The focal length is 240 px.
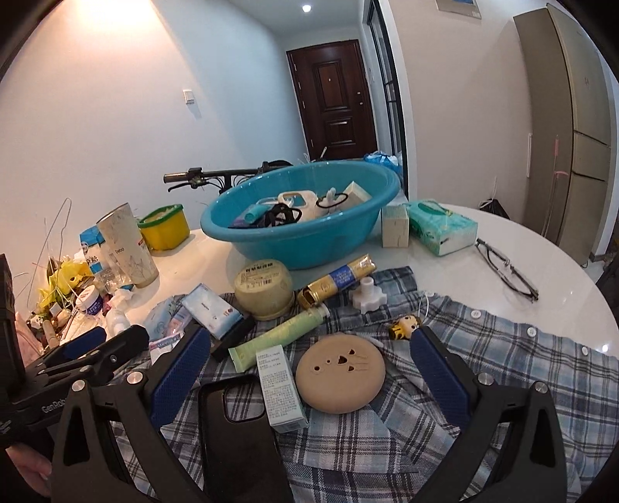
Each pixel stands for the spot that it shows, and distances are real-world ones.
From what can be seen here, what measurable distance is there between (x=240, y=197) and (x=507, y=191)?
1.784m

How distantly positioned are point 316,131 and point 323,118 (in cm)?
27.1

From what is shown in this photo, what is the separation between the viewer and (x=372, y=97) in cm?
299.3

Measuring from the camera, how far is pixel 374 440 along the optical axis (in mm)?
140

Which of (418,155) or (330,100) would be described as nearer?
(418,155)

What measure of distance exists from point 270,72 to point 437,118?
2.219 meters

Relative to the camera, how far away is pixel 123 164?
71.7 centimetres

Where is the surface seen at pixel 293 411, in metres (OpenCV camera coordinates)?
(-0.011, 0.119, 0.157)

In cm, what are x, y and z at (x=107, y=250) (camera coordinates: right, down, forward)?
(-42.9, -1.8, 37.5)

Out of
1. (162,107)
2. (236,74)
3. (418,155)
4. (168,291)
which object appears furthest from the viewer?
(236,74)

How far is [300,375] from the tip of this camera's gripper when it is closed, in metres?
0.097

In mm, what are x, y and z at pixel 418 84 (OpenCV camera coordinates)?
(643, -1018, 1008)

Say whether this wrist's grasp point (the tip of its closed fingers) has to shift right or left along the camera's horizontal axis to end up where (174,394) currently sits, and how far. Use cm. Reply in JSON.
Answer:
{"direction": "left", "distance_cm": 5.3}

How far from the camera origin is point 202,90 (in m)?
1.151

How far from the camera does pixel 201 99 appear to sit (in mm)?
1158

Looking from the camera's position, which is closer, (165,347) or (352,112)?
(165,347)

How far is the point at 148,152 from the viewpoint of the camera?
2.765 ft

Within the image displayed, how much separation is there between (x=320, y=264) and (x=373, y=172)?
0.217 meters

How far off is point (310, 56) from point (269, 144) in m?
2.260

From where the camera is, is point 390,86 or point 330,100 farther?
point 330,100

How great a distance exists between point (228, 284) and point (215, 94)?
160.2 cm

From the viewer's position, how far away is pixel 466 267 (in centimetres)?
28.6

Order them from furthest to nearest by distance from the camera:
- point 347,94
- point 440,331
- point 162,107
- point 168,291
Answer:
point 347,94 > point 162,107 > point 168,291 > point 440,331

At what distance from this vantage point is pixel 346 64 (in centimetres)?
285.0

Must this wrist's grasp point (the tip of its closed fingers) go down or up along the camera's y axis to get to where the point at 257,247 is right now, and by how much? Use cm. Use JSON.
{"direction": "up", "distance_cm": 5.1}

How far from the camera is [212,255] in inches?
18.12

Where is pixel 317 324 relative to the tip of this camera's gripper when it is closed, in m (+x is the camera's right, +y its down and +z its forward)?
(0.009, 0.035, 0.120)
